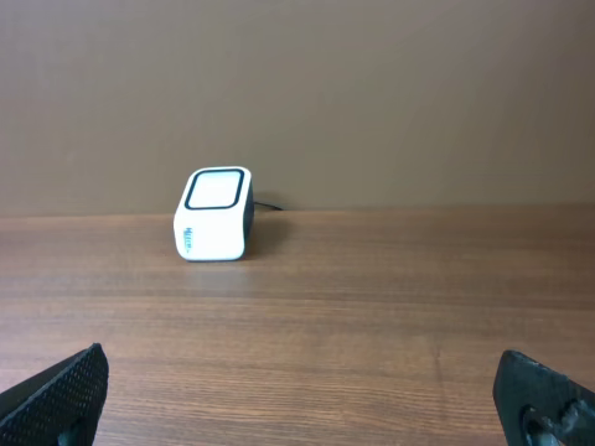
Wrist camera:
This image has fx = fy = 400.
Prompt: How far is the scanner at <213, 213> from me, looking through this camera? No need to be exact.
Response: 50 cm

Prompt: How far is the surface at <567, 254> from me, looking through this camera? No need to be exact.
Response: 46 cm

Prompt: How far is the surface at <196, 202> from me, looking through this camera? No need to be exact.
Response: 52 cm

Prompt: How far is the surface at <3, 253> from me, looking through this camera? No need to be exact.
Response: 59 cm

Prompt: How far is the surface at <491, 67> from me, looking through this camera? No need to be exact.
Response: 52 cm

